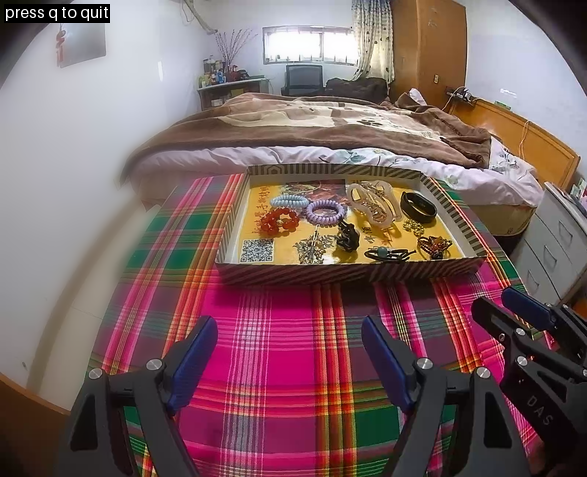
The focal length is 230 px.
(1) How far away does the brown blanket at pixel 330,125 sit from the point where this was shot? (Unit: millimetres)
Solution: Its depth is about 865 mm.
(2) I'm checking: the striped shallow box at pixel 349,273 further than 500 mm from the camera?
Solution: No.
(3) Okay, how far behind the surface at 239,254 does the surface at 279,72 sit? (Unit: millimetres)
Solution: Something like 1782 mm.
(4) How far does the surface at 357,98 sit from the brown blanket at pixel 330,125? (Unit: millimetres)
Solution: That's roughly 1525 mm.
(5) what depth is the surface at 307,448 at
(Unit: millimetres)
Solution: Maybe 123 mm.
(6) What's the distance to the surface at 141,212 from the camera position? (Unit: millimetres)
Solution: 1286 mm or so.
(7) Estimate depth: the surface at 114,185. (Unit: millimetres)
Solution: I'd estimate 1088 mm.
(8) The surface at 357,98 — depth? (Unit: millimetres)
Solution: 1841 mm from the camera.
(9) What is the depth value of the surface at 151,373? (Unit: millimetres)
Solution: About 65 mm from the camera.
